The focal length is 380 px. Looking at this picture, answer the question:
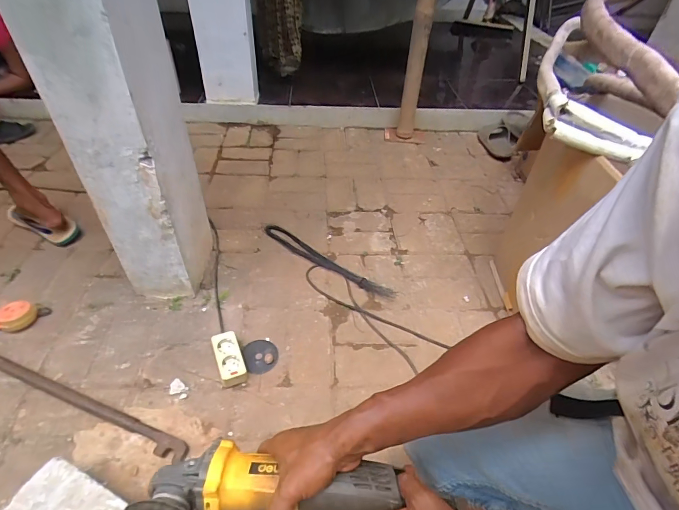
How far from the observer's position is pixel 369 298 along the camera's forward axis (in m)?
1.03

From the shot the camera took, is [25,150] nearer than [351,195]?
No

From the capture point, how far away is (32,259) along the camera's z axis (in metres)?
1.09

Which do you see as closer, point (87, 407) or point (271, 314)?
point (87, 407)

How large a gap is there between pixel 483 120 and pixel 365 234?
102.9cm

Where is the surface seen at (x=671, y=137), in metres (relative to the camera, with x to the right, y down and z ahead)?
(0.188, -0.066, 0.220)

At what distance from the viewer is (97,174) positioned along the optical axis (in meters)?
0.74

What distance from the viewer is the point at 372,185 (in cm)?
149.0

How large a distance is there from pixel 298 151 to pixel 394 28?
1.21 metres

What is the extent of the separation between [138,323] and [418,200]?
1008 mm

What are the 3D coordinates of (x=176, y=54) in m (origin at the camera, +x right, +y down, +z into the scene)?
(-0.913, -1.120, 2.121)

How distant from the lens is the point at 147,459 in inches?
27.42

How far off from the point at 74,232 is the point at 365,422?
45.15 inches

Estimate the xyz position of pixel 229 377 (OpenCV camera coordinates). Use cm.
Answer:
(-23.8, 26.6, 80.7)

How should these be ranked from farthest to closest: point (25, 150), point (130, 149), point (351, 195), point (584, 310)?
point (25, 150) → point (351, 195) → point (130, 149) → point (584, 310)

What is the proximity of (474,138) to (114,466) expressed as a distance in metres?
1.83

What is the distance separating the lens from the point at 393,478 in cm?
39.5

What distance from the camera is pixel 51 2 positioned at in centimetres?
53.7

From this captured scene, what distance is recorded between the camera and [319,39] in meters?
2.28

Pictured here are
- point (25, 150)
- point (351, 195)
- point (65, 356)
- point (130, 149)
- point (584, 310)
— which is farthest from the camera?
point (25, 150)

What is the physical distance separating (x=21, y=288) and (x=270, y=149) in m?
1.09

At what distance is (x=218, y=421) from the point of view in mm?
763

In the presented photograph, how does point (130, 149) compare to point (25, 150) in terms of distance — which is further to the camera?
point (25, 150)
